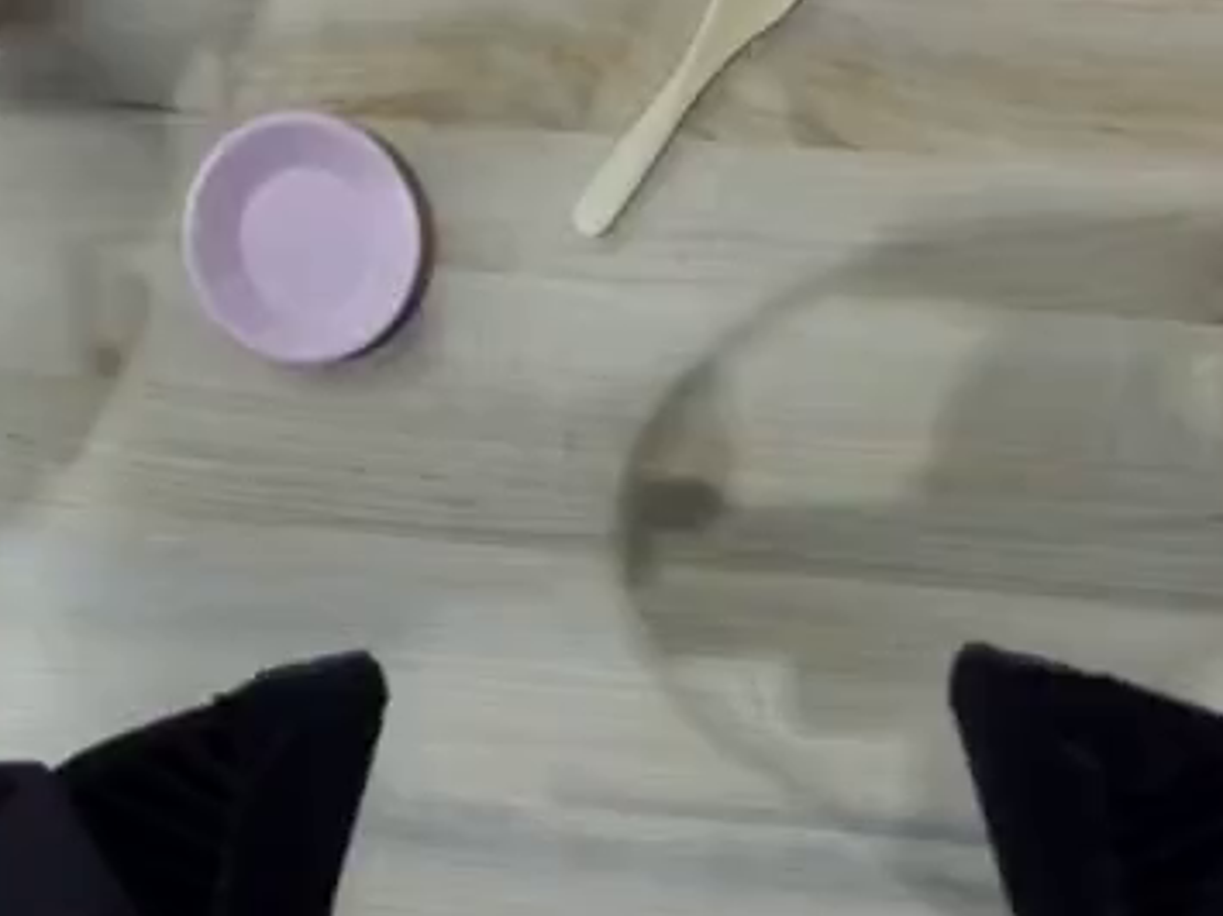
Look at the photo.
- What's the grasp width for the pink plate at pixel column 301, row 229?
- Approximately 8.0 centimetres.
